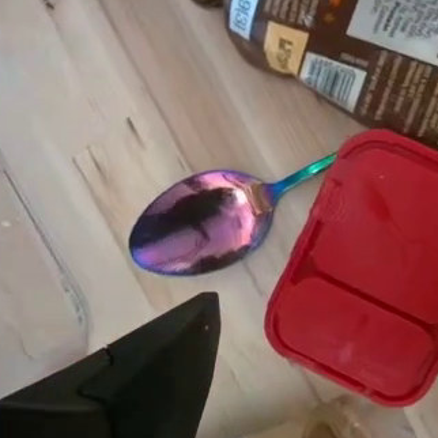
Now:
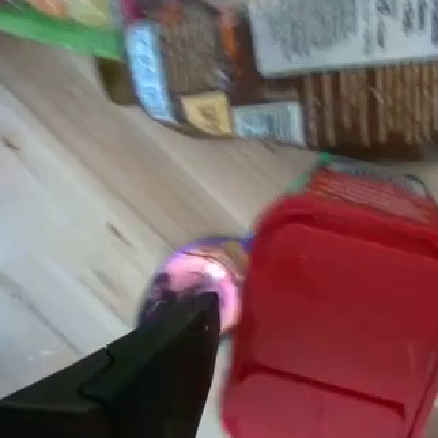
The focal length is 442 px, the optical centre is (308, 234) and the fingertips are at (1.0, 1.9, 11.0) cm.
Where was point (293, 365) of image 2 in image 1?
[346, 274]
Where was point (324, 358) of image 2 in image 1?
[375, 270]
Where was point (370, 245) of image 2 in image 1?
out of view
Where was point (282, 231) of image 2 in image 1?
[365, 152]
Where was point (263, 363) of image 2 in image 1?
[319, 269]
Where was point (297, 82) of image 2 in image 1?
[373, 54]
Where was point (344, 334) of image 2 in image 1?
[399, 253]
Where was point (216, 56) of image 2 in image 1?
[320, 0]
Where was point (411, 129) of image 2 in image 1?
out of view
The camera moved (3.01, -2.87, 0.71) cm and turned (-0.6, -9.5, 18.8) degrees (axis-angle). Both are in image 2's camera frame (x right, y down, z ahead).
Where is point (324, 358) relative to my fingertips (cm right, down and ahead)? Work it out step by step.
Same point in image 1: (375, 270)
Lens distortion: small
With the camera's turn undone = (375, 270) rotated by (0.6, 9.5, -18.8) degrees = (459, 230)
Disparity in x = 459 - 324 = 135 px
Pixels from centre = 459 - 308 = 151 px
Depth = (focal length * move right - pixels from centre * move ahead) / disparity = (442 * 3.01 - 151 * 0.71) / 135 = (1330.42 - 107.21) / 135 = 1223.21 / 135 = 9.1 cm
Right of the camera = (x - centre x) * depth / focal length = (324 - 308) * 9.1 / 442 = 0.3 cm
Down from the camera = (y - centre y) * depth / focal length = (358 - 234) * 9.1 / 442 = 2.6 cm
Offset = (right, down, depth) - fingertips = (0.3, 2.6, 9.1) - (1.0, 1.9, 11.0) = (-0.7, 0.7, -1.9) cm
Between the fingers? yes
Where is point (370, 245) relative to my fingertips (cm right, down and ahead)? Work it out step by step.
Same point in image 1: out of view, so can't triangulate
Depth by eye ~ 9.0 cm
Right of the camera = (x - centre x) * depth / focal length = (370 - 308) * 9.0 / 442 = 1.3 cm
Down from the camera = (y - centre y) * depth / focal length = (245 - 234) * 9.0 / 442 = 0.2 cm
Offset = (right, down, depth) - fingertips = (1.3, 0.2, 9.0) - (1.0, 1.9, 11.0) = (0.3, -1.7, -2.0) cm
Between the fingers? no
